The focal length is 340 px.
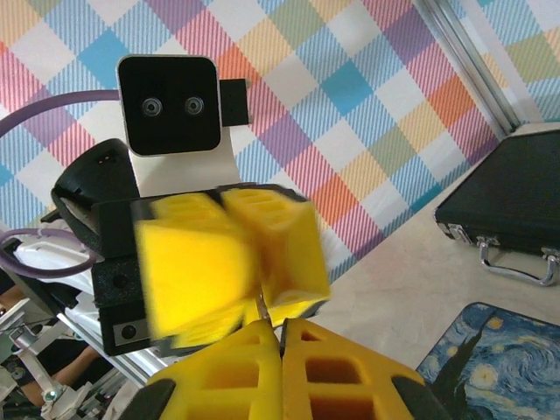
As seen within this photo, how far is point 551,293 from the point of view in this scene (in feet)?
1.27

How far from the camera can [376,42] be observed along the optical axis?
73.5 cm

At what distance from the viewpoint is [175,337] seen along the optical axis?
0.314ft

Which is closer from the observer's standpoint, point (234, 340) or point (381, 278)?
point (234, 340)

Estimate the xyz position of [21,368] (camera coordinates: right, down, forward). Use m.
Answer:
(-0.908, 0.562, 1.216)

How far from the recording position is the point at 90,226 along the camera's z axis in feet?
0.71

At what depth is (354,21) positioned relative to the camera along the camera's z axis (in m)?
0.72

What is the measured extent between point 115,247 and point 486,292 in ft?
1.54

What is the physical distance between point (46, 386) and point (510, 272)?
4.437 feet

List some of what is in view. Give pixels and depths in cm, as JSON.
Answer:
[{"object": "key", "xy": [261, 306], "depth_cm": 9.1}]

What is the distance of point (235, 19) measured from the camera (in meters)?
0.69

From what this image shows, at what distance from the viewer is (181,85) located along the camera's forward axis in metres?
0.15

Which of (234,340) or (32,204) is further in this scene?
(32,204)

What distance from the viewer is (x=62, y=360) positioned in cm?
127.4

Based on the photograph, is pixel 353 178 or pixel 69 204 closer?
pixel 69 204

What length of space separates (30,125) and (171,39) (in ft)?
1.10

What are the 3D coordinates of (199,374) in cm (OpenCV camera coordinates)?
(-1.5, 3.2, 6.6)

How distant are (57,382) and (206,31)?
48.77 inches
